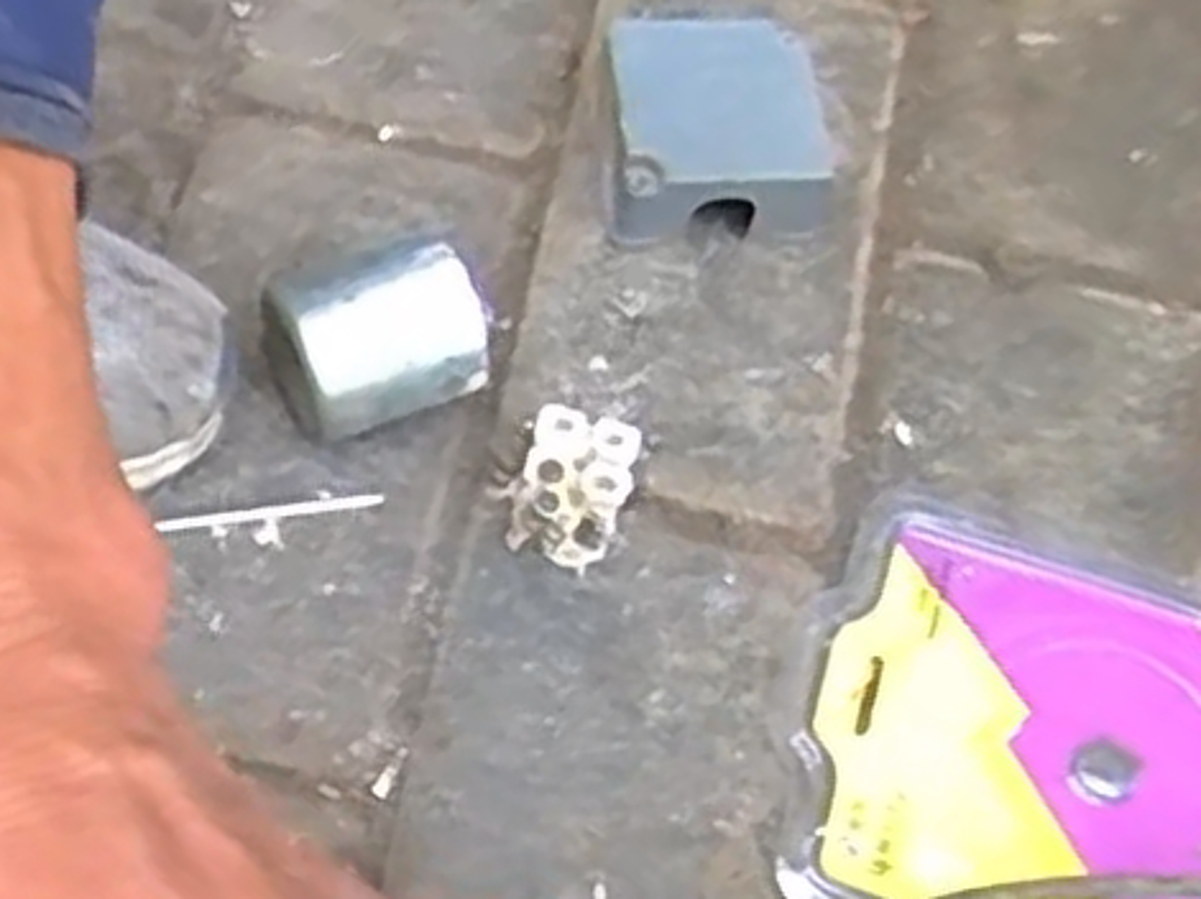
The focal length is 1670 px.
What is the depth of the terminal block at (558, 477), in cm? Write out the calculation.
Endpoints: (613, 417), (554, 564)
Real size ≈ 5.1 cm
Apparent size = √((613 − 554)² + (564 − 417)²) = 158 px
Distance from the camera = focal length × real size / apparent size = 1670 × 5.1 / 158 = 53.9 cm
